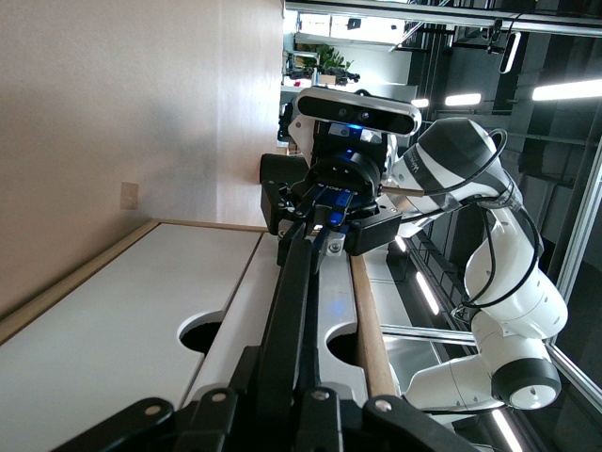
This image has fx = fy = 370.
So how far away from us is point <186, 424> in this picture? 4.4 inches.
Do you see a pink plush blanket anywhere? no
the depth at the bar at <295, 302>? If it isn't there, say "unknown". About 6.5 inches from the camera.
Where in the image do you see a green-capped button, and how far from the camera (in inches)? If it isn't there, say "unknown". unknown
